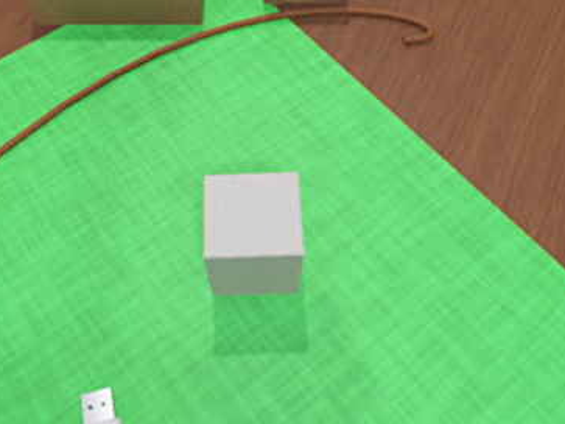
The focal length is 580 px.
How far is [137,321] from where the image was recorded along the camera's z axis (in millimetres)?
253

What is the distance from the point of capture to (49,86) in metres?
0.31

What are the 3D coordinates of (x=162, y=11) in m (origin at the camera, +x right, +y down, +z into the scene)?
(-0.069, -0.114, 0.322)

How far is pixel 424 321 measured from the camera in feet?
0.85

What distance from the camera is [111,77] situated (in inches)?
12.17

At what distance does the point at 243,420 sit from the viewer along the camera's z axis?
23.7 cm

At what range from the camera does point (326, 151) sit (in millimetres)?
296

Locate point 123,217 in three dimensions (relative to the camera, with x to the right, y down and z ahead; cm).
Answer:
(-7.8, 0.3, 27.6)

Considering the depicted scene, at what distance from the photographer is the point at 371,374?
0.25 metres

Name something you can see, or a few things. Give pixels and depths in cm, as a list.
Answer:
- block [252, 234]: 22.4 cm

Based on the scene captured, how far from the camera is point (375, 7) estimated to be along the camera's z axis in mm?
343
